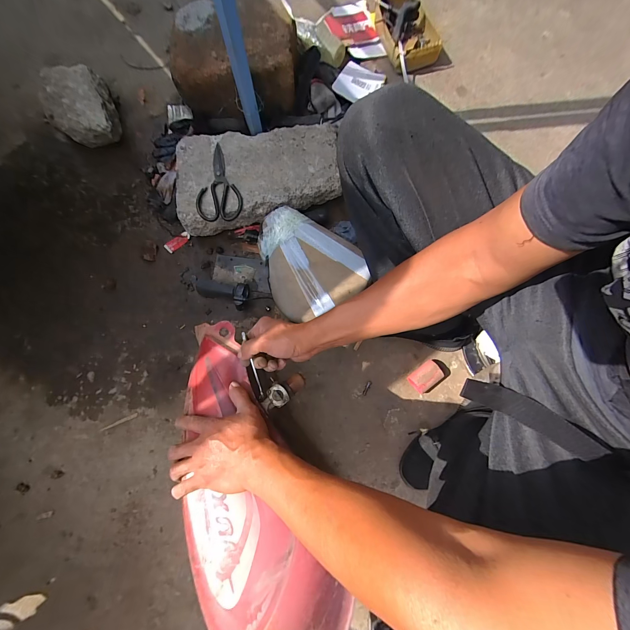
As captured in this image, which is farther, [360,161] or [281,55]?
[281,55]

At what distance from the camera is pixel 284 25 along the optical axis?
0.61 m

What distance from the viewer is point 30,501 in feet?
2.00

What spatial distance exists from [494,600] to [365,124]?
1.357ft

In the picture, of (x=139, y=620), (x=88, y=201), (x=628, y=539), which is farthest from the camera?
(x=88, y=201)

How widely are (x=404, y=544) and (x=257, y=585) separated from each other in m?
0.24

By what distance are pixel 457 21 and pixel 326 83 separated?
430mm

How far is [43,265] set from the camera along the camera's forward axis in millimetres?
707

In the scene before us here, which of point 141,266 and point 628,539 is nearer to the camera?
point 628,539

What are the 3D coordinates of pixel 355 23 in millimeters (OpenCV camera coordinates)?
(104, -755, 731)

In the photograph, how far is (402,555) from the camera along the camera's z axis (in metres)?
0.19

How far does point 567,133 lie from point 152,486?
4.358 feet

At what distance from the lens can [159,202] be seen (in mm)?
739

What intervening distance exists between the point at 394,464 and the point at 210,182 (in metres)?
0.76

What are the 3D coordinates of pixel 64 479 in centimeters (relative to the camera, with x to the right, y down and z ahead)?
(-55.3, 36.2, 62.2)

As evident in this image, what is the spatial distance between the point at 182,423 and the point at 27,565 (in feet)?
1.83

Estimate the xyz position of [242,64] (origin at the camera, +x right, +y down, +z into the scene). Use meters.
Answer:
(-0.147, -0.508, 0.572)

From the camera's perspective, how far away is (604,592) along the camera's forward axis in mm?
130

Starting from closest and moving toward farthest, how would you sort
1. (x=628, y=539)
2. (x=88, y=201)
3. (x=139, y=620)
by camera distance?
1. (x=628, y=539)
2. (x=139, y=620)
3. (x=88, y=201)

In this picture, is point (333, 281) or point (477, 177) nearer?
point (477, 177)

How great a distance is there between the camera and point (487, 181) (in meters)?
0.34

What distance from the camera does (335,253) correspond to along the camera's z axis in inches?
23.98

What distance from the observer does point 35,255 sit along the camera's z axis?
70.9 centimetres
